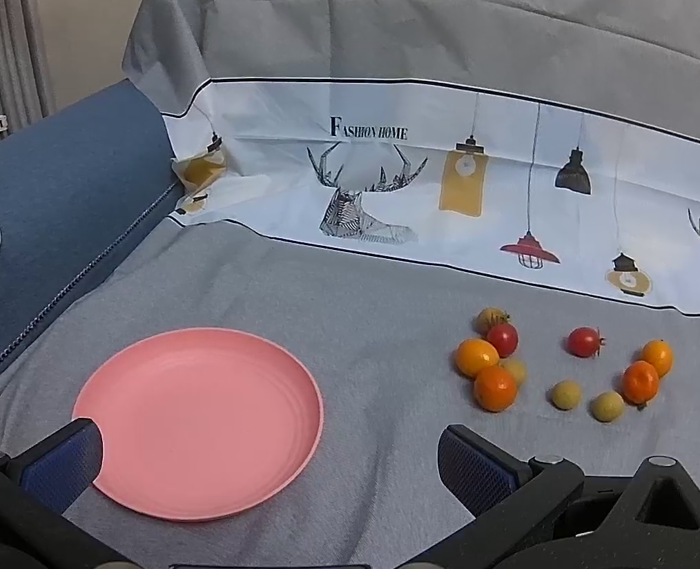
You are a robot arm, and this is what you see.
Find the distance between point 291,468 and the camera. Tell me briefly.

344 millimeters from the camera.

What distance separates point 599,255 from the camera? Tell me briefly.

Around 629 millimeters.

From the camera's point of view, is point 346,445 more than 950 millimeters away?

no

